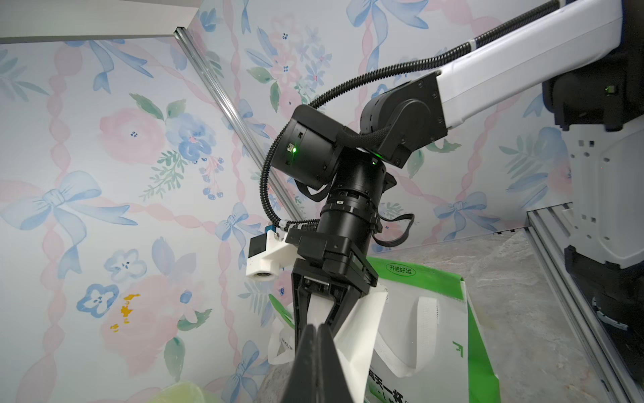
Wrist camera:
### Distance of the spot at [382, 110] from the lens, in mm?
About 220 mm.

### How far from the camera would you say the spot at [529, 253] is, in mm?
About 544 mm.

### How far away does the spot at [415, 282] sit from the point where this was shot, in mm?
About 346 mm.

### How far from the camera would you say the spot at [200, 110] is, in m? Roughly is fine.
About 0.74 m.

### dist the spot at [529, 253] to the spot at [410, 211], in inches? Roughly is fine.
About 12 in.

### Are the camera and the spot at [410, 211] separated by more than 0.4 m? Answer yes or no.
Yes.

